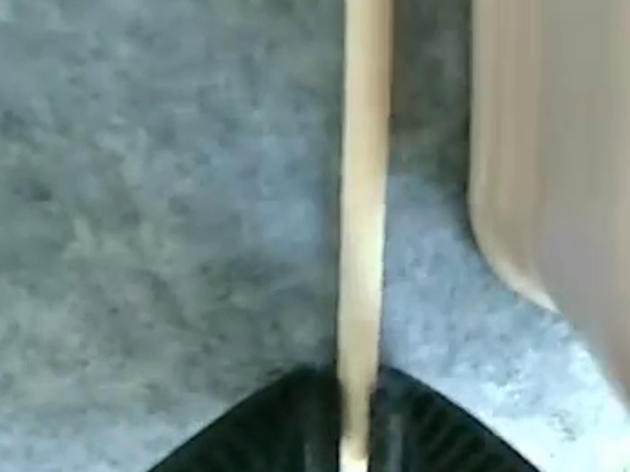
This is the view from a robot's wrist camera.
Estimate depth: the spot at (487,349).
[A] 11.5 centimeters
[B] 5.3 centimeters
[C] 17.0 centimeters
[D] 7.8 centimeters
[A]
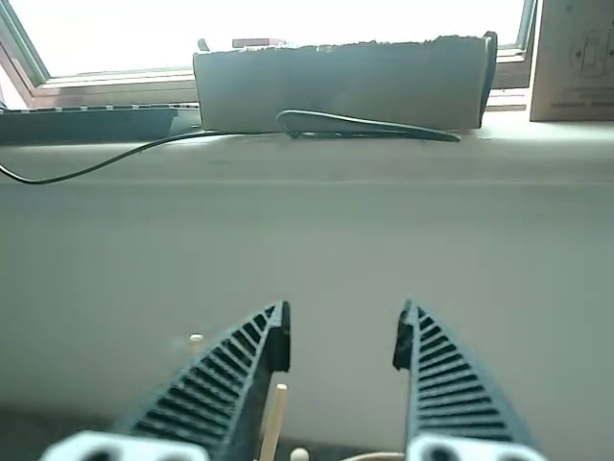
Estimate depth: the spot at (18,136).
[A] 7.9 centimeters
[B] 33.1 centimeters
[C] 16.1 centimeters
[B]
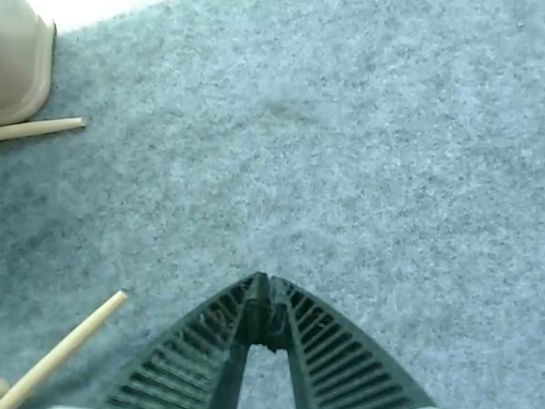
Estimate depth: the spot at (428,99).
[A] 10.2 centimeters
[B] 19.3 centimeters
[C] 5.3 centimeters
[B]
